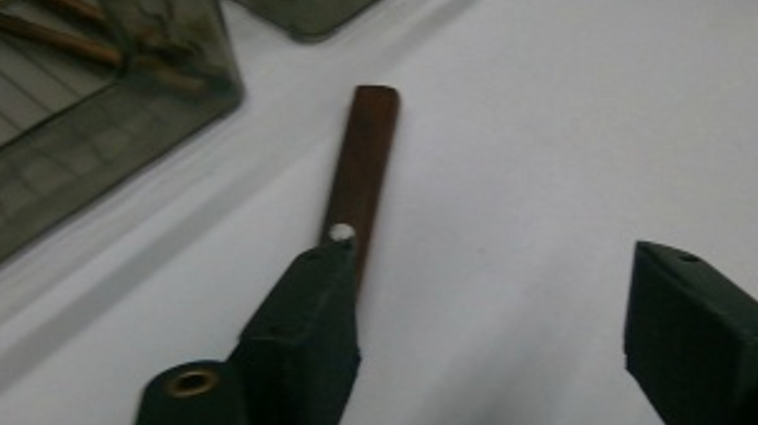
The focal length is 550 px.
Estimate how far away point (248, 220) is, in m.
0.163
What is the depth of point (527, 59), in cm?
21.2
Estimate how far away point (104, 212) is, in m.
0.162
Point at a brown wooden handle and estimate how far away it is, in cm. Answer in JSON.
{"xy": [376, 101], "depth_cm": 17.9}
